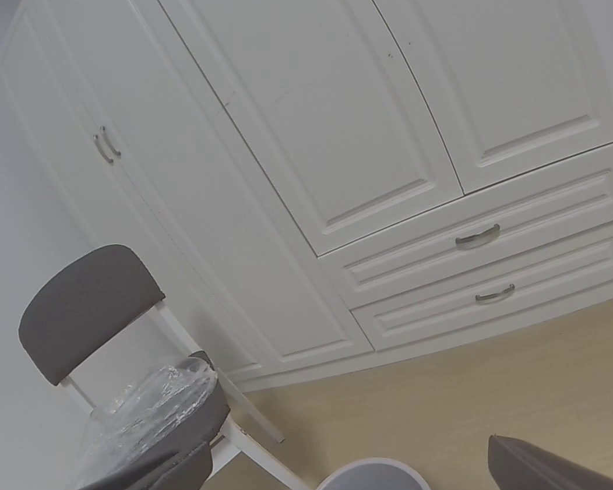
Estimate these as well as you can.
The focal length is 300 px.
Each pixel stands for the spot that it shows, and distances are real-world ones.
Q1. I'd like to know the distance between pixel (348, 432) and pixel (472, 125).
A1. approximately 0.844 meters

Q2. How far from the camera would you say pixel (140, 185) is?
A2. approximately 0.872 meters

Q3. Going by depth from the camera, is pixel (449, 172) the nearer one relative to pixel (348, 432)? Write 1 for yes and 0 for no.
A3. 1

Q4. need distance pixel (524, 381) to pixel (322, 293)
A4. approximately 0.590 meters

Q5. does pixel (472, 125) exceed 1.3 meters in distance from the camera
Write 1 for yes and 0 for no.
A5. 0

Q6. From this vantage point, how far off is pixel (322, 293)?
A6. approximately 0.854 meters

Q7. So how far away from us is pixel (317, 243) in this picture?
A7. approximately 0.786 meters

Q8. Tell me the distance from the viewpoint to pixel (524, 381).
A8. approximately 0.572 meters

